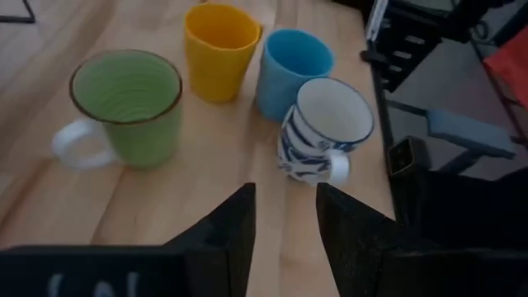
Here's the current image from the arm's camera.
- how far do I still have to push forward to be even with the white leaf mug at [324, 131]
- 6.4 in.
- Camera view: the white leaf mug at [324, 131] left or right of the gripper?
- Right.
